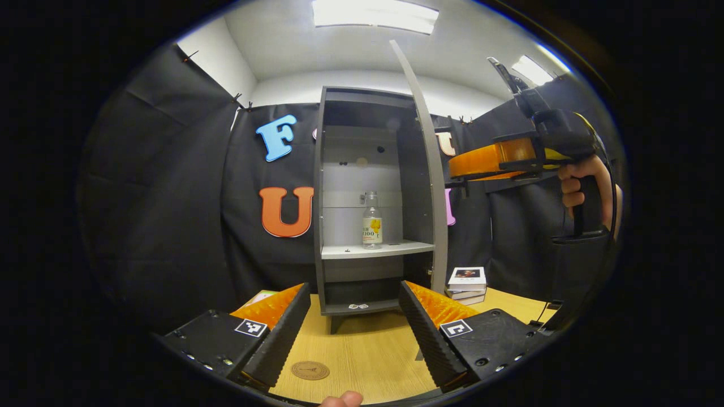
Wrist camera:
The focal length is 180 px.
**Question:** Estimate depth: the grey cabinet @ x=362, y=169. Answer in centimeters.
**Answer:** 79.2

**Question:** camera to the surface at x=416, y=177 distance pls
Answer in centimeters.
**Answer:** 64.9

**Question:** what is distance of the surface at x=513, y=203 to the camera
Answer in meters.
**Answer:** 0.848

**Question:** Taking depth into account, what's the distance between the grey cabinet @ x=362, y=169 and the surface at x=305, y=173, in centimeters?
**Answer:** 35.7

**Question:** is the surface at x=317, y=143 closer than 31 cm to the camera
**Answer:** no

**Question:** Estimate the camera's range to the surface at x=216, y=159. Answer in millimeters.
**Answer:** 740

